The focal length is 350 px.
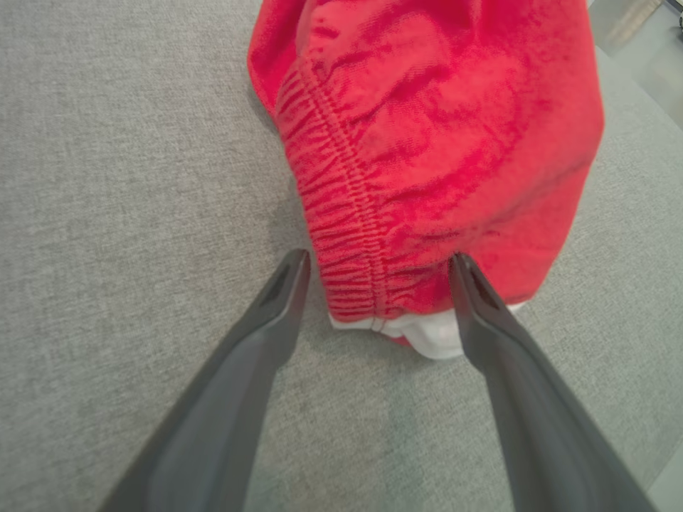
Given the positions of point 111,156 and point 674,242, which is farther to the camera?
point 674,242

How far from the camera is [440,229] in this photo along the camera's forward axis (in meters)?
0.094

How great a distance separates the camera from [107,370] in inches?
4.30

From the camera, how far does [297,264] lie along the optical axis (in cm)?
9.7

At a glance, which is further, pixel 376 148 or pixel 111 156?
pixel 111 156

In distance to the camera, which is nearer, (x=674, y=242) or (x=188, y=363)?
(x=188, y=363)

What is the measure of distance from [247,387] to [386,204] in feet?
0.183

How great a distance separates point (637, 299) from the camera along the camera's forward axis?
0.664ft

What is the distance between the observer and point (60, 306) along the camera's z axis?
0.113m

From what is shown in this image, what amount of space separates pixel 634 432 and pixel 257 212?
0.734 ft

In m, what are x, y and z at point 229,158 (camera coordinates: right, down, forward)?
(-0.048, -0.043, 0.153)

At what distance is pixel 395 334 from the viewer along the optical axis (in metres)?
0.124

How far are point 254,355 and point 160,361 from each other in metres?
0.058

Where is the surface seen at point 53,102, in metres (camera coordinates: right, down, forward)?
(-0.117, -0.063, 0.143)

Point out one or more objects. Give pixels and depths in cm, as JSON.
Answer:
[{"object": "gathered waistband", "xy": [341, 235], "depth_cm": 9.5}]

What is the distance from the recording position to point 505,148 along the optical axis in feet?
0.323

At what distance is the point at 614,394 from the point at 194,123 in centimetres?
24.9

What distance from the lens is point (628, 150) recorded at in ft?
0.920
